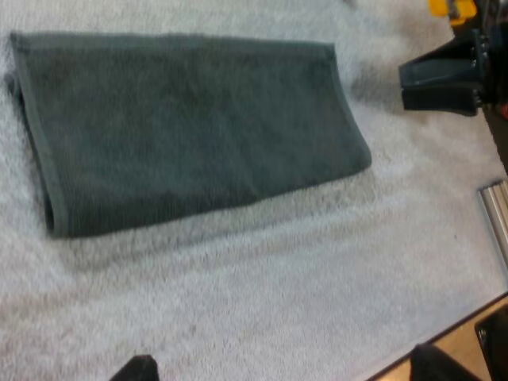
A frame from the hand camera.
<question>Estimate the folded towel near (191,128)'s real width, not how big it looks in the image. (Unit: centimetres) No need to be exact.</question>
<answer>Approximately 14 cm.</answer>
